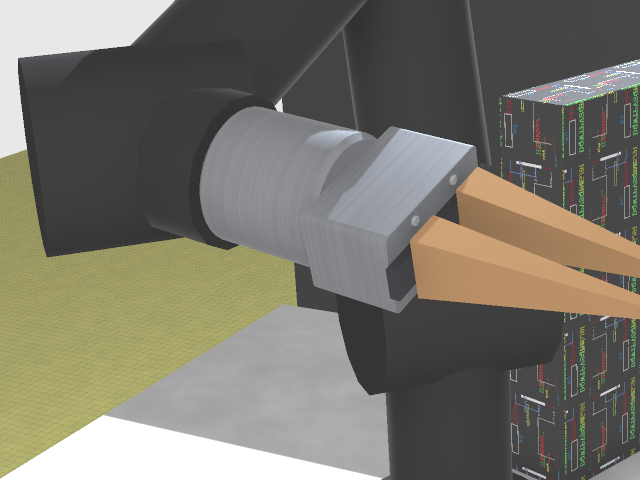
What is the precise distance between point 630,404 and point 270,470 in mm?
281

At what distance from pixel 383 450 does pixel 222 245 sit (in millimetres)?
419

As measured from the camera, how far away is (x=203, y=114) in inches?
25.83

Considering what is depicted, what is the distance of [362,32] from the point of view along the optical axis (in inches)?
32.01

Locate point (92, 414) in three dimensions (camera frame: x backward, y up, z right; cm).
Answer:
(-340.3, -44.8, -58.4)

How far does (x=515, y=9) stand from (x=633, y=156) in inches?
11.80

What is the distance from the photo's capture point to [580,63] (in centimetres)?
118.4

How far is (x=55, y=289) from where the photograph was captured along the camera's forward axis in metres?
4.348

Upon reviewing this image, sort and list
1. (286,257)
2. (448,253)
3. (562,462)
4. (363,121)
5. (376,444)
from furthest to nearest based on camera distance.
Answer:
(376,444) > (562,462) > (363,121) > (286,257) > (448,253)

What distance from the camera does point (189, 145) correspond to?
650 millimetres

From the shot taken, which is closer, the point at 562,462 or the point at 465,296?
the point at 465,296

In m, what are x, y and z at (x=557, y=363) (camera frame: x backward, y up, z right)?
(-0.948, -0.088, 0.170)

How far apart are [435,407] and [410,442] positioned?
0.110 feet

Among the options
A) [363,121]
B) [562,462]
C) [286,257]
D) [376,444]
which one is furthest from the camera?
[376,444]

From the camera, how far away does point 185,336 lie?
3877mm

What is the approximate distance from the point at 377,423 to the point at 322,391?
0.084 metres

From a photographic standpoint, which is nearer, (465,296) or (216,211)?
(465,296)

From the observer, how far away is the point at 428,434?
835 mm

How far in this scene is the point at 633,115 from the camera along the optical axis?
36.86 inches

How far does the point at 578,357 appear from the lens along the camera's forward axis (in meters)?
0.950

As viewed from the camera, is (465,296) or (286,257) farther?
(286,257)

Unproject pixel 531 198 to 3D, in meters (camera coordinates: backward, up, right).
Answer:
(-0.604, 0.019, 0.096)

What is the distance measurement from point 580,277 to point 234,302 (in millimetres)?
3583
